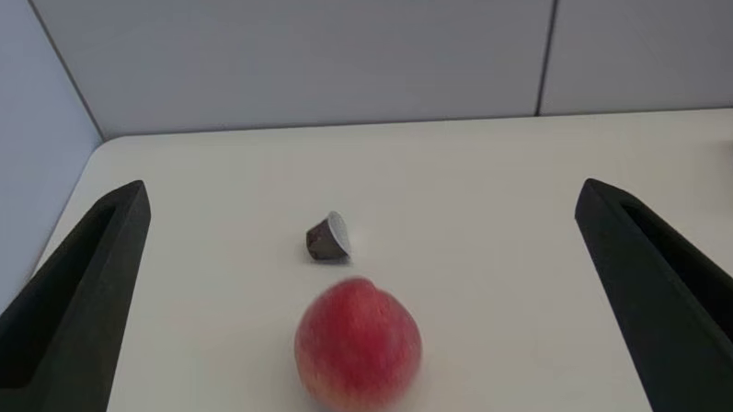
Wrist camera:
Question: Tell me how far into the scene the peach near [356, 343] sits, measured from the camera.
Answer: 31.8 centimeters

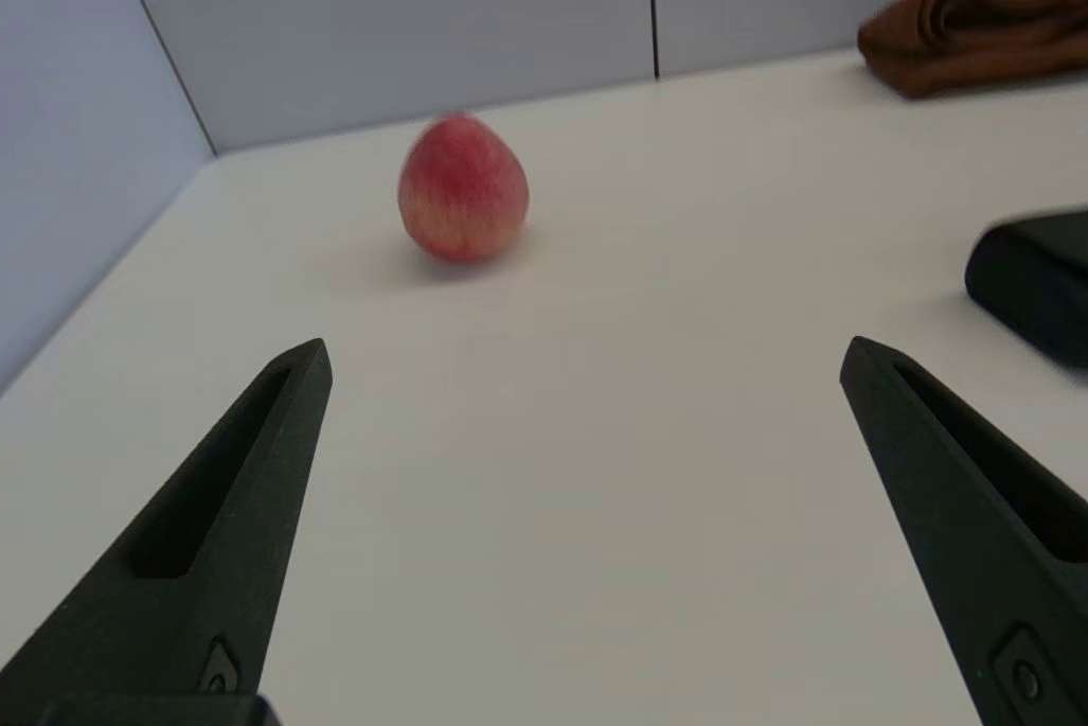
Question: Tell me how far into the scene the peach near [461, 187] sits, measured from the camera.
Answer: 36.0 centimeters

